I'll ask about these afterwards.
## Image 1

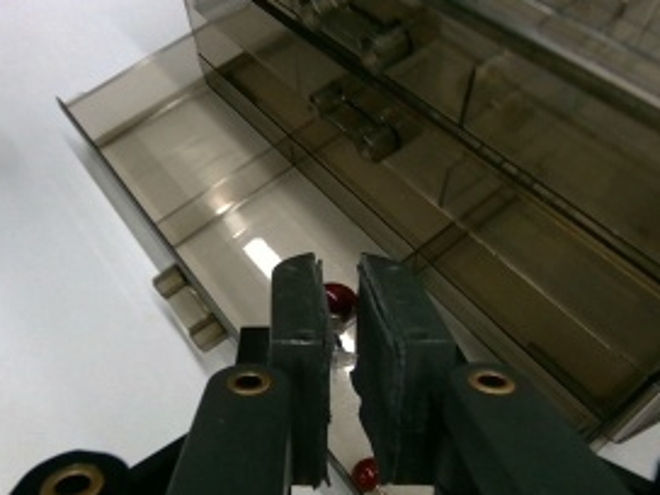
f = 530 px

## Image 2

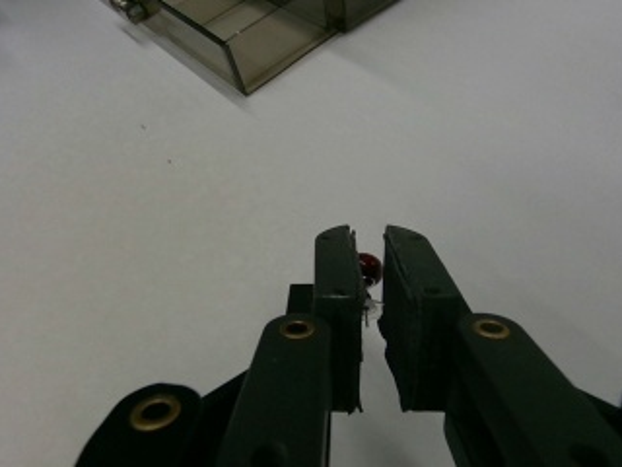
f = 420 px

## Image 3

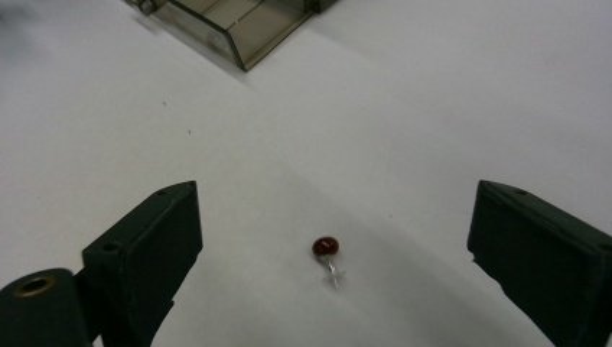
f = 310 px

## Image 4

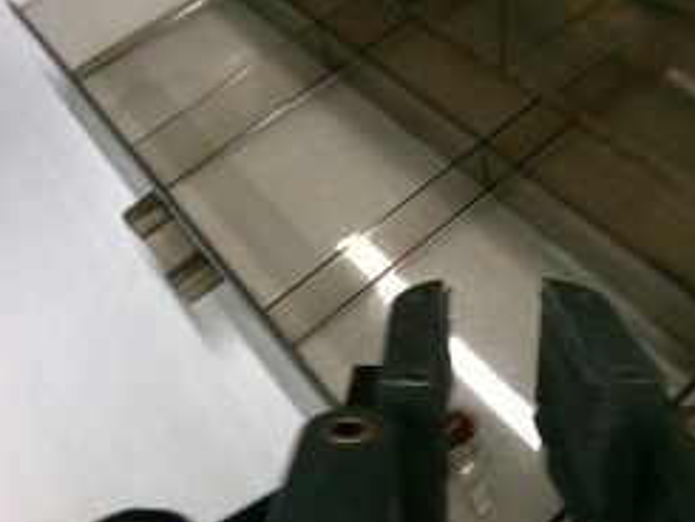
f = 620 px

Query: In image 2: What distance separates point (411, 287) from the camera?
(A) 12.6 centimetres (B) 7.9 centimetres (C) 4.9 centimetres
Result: (B) 7.9 centimetres
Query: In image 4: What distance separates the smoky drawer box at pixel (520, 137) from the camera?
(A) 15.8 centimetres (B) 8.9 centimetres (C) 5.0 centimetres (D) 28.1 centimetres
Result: (A) 15.8 centimetres
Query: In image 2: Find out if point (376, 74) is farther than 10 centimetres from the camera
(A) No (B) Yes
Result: (B) Yes
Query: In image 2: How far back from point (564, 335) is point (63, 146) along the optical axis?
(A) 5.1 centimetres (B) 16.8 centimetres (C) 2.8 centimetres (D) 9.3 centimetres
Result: (D) 9.3 centimetres
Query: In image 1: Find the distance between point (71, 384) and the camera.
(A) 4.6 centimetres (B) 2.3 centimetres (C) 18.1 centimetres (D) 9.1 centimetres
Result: (C) 18.1 centimetres
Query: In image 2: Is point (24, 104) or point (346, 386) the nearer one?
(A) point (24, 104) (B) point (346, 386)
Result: (B) point (346, 386)
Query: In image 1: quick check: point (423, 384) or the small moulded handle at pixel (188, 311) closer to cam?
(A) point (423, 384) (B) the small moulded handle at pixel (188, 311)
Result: (A) point (423, 384)
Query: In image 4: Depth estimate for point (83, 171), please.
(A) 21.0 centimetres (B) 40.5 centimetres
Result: (A) 21.0 centimetres
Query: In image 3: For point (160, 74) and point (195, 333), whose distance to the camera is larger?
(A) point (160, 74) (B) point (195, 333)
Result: (A) point (160, 74)
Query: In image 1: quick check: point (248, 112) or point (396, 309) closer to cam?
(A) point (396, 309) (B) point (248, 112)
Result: (A) point (396, 309)
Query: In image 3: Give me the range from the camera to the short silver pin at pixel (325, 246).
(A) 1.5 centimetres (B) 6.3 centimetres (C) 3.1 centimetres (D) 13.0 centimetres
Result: (D) 13.0 centimetres
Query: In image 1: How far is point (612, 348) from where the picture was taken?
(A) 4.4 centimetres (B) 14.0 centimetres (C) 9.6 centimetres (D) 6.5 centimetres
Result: (B) 14.0 centimetres
